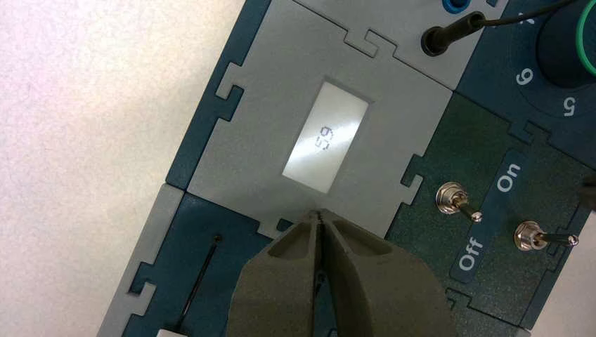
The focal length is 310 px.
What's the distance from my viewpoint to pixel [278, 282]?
Roughly 7.4 cm.
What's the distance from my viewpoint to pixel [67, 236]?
Roughly 13.1 cm.
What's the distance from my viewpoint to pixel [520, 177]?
Roughly 16.3 cm.
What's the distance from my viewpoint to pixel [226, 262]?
Roughly 14.3 cm.
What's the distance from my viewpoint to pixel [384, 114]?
Roughly 14.8 cm.
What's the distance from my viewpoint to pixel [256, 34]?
Roughly 13.4 cm.
